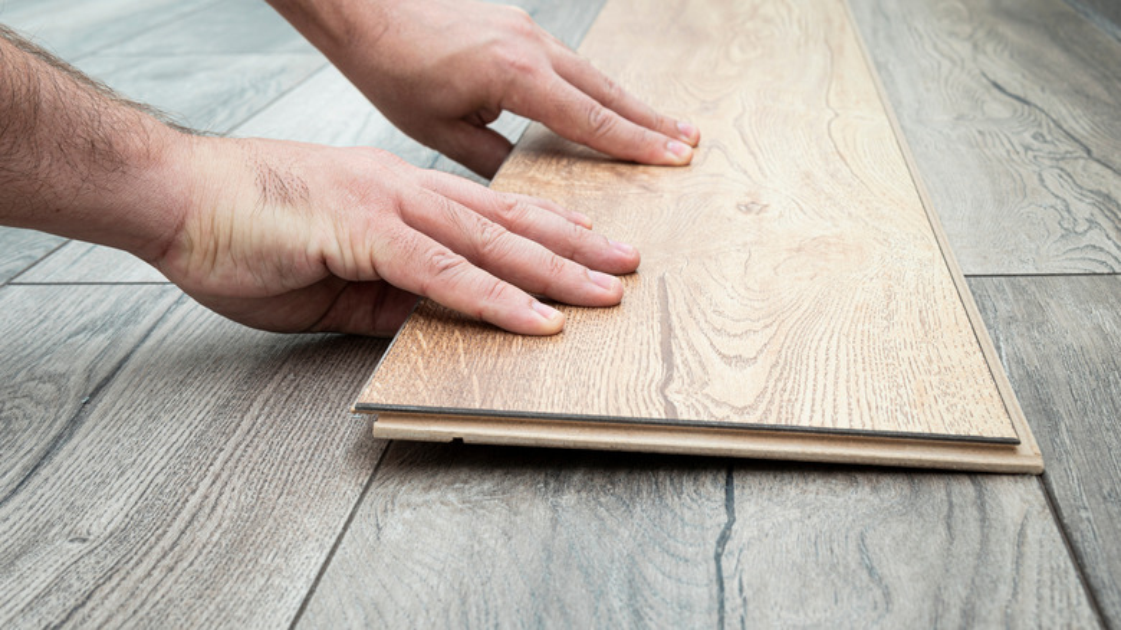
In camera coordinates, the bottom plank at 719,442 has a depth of 13.8 inches.
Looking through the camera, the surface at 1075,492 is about 13.5 inches away.
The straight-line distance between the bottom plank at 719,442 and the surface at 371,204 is 5.5 inches.
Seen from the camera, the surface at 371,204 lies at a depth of 15.7 inches.
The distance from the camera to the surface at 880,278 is 16.3 inches.
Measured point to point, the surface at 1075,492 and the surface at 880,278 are 4.1 inches apart.
